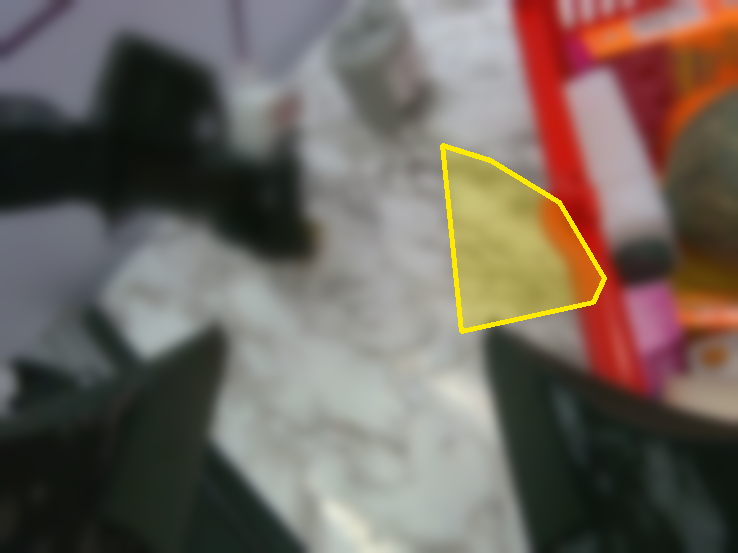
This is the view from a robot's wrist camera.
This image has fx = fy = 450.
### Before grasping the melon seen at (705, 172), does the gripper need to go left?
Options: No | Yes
No

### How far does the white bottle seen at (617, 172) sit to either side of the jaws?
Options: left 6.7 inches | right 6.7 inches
right 6.7 inches

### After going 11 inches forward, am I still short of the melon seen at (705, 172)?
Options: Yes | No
No

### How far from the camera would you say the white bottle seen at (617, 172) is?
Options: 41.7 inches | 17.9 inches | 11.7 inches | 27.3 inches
11.7 inches

